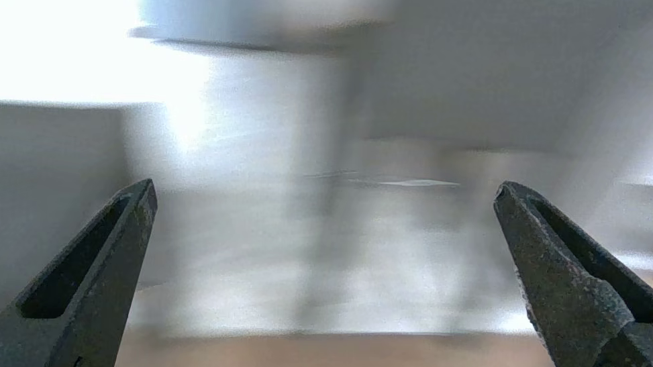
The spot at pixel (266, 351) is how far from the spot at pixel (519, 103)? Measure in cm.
Best guess: 65.9 centimeters.
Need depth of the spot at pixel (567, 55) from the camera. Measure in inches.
Its depth is about 21.5 inches.
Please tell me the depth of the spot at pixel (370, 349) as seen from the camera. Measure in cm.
It's 91.6 centimeters away.
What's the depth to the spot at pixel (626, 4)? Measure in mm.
It's about 508 millimeters away.
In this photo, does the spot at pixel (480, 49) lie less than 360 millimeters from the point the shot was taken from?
No.
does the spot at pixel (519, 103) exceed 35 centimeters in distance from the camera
Yes.
